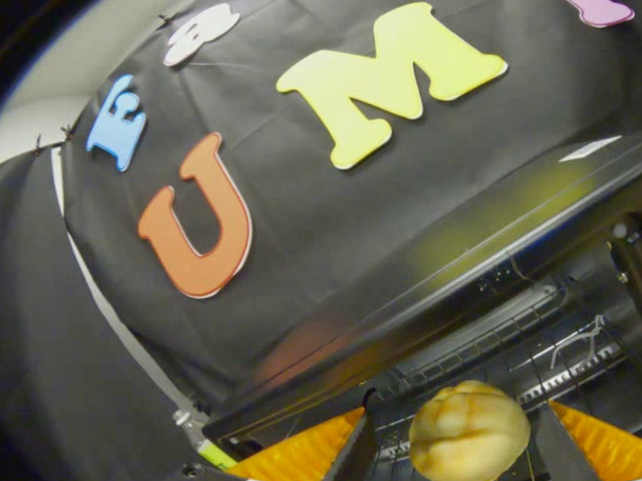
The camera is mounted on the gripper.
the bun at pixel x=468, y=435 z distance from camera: 11.2 centimeters
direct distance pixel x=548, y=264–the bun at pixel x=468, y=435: 9.6 centimeters
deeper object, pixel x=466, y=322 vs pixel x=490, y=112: pixel x=490, y=112
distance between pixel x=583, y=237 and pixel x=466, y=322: 4.6 centimeters
